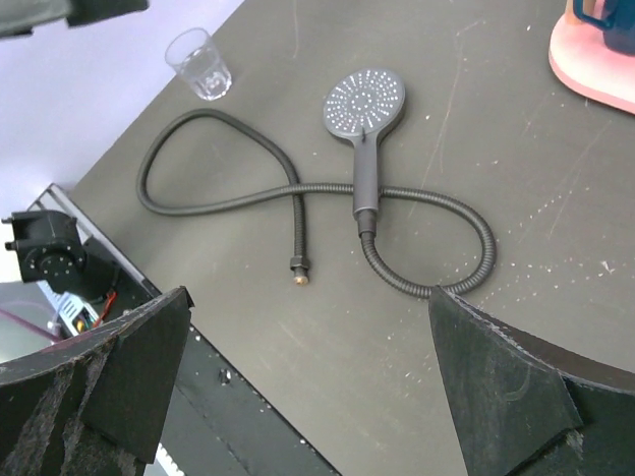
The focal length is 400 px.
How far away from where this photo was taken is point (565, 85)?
0.476m

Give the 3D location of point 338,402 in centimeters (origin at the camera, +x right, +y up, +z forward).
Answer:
(2.2, -17.0, 41.0)

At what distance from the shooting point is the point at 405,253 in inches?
17.92

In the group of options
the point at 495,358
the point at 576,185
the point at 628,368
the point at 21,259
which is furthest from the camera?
the point at 21,259

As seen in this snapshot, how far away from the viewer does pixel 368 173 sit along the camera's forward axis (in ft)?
1.624

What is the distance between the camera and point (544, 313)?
378mm

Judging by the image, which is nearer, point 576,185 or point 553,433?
point 553,433

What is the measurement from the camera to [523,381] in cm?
8.2

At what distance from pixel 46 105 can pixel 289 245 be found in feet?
1.767

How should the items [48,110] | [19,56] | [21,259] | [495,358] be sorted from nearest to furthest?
[495,358] → [21,259] → [19,56] → [48,110]

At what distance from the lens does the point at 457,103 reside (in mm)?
521

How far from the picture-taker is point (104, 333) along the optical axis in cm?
9.7

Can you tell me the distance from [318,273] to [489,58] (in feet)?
1.218

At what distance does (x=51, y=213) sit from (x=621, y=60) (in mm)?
702

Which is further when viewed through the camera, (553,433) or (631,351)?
(631,351)

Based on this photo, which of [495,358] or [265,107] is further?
[265,107]

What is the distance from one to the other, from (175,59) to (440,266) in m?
0.549

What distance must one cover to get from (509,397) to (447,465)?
0.323 meters

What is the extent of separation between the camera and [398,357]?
1.341 ft

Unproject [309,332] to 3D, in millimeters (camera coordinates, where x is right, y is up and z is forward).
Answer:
(-9, -107, 455)

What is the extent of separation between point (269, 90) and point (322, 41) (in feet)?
0.405

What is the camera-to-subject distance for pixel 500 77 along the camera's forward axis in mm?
514

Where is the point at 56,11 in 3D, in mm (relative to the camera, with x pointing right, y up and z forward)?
(-163, 141, 248)
